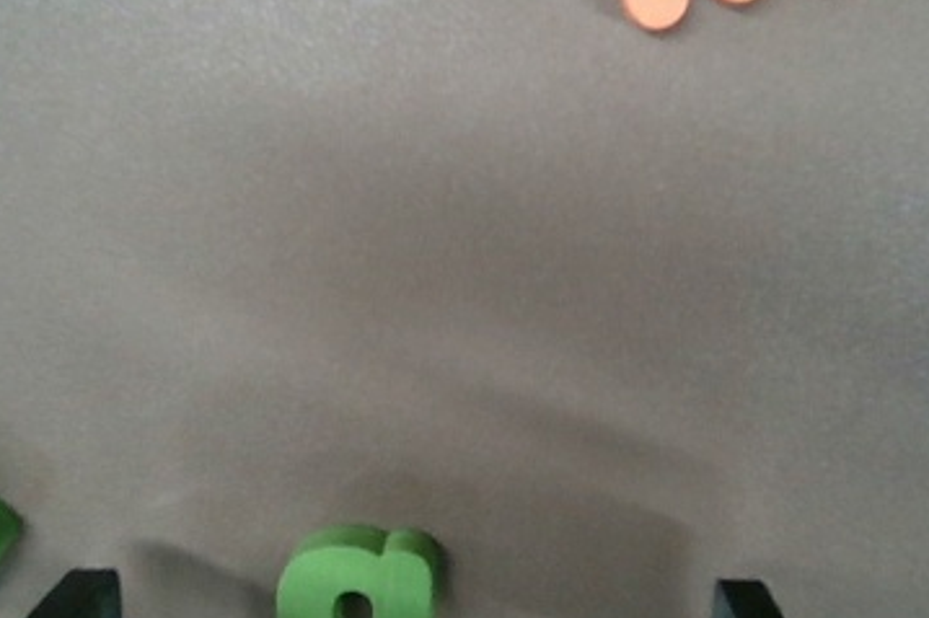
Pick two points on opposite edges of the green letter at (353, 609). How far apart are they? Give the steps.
Actual size ≈ 2.4 cm
Edge pixels: (276, 604), (434, 615)
Apparent size = √((434 - 276)² + (615 - 604)²) = 158 px
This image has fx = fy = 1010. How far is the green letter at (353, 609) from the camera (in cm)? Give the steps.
Depth = focal length · actual size / apparent size = 1010 · 2.4 / 158 = 15.3 cm
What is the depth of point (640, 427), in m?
0.152
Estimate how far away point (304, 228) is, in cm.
14.9
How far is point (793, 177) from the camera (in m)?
0.146
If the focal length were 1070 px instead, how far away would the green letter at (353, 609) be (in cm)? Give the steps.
Depth = focal length · actual size / apparent size = 1070 · 2.4 / 158 = 16.3 cm
